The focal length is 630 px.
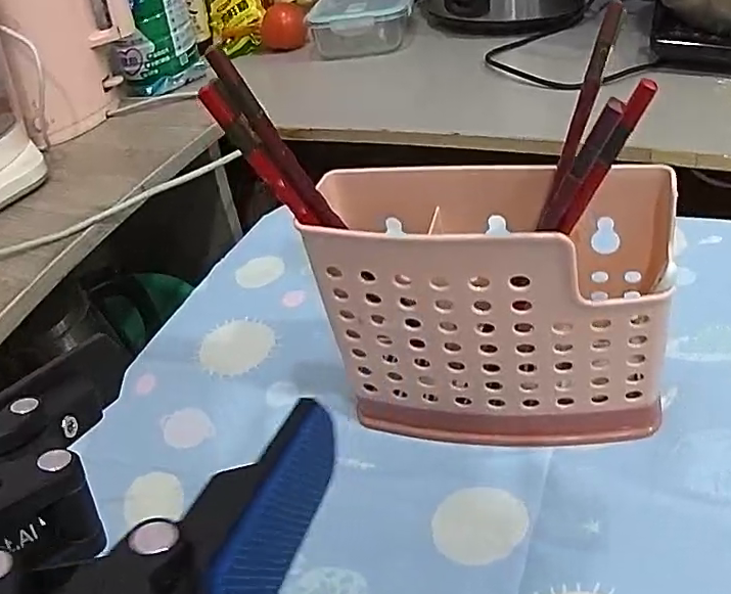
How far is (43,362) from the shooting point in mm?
647

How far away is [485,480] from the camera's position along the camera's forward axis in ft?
1.122

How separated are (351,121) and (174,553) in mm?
634

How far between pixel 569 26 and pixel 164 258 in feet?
2.227

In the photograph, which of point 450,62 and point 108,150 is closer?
point 108,150

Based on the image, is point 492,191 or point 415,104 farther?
point 415,104

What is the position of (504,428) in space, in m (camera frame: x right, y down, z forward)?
(0.078, 0.077, 0.355)

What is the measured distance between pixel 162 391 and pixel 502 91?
1.577 ft

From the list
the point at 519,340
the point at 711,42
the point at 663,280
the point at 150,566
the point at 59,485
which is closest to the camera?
the point at 150,566

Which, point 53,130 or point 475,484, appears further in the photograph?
point 53,130

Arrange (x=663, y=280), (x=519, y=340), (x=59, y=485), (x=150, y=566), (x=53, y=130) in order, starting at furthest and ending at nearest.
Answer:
(x=53, y=130) > (x=519, y=340) > (x=663, y=280) > (x=59, y=485) > (x=150, y=566)

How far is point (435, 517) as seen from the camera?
33.2cm

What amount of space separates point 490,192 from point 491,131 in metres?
0.299

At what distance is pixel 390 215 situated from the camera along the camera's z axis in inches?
14.11

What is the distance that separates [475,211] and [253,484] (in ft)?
0.879

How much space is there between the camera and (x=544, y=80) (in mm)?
666

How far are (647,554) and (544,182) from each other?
0.202 meters

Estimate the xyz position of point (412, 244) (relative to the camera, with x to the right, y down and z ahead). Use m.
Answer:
(0.021, -0.024, 0.287)

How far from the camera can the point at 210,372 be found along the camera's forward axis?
463 millimetres

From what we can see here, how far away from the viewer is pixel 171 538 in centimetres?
8.2

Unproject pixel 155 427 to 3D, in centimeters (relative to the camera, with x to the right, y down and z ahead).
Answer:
(-15.2, 9.2, 42.6)

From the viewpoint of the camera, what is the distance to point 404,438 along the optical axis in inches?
15.01

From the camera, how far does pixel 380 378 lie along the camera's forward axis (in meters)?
0.363
